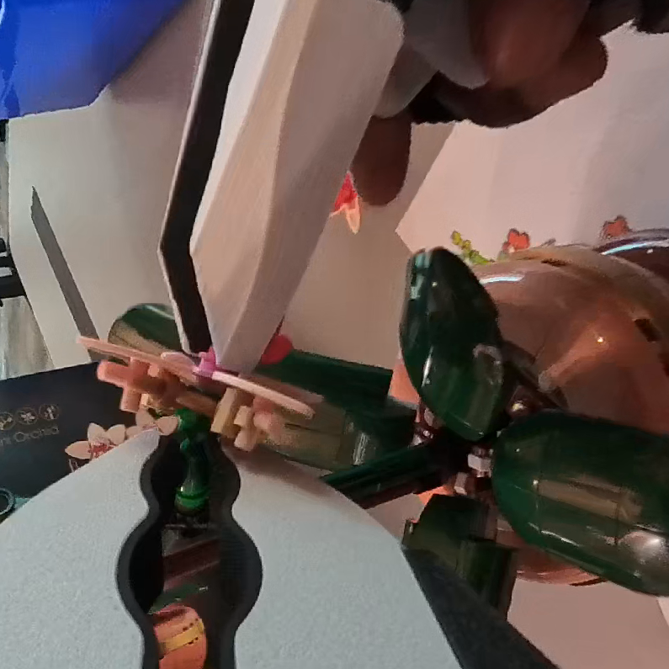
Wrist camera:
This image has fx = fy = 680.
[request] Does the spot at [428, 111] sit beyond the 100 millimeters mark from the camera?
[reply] yes
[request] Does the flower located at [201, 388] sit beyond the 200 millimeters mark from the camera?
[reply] no
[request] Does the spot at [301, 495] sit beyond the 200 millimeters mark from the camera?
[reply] no
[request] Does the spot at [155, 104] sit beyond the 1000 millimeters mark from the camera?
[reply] no
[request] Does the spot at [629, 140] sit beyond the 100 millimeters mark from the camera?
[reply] yes
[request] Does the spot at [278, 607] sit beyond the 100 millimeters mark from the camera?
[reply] no
